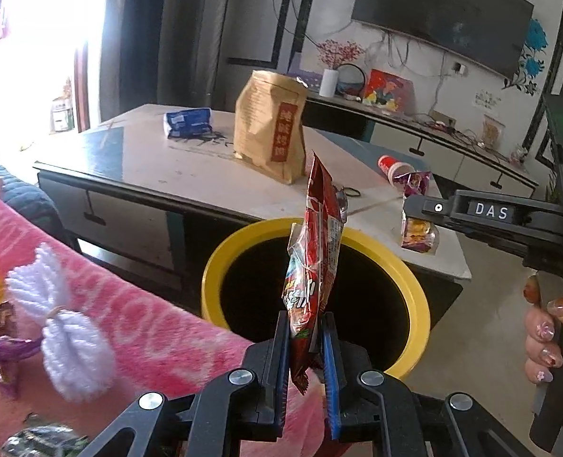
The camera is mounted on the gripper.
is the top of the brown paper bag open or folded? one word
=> folded
what depth is the red wrapper located at <313, 266> at
=> I'd estimate 11.6 cm.
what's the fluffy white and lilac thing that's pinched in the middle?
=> It looks like a puffy bow-shaped bundle, tied at the middle.
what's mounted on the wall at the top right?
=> a flat-screen TV
